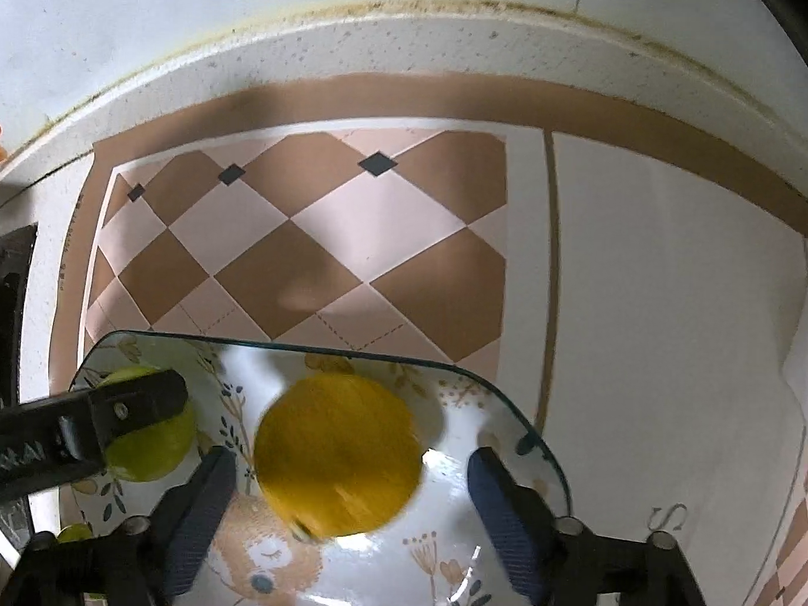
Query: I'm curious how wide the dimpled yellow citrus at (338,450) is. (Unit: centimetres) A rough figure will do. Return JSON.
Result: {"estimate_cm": 5}
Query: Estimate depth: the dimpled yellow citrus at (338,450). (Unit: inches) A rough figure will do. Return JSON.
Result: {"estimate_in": 4}
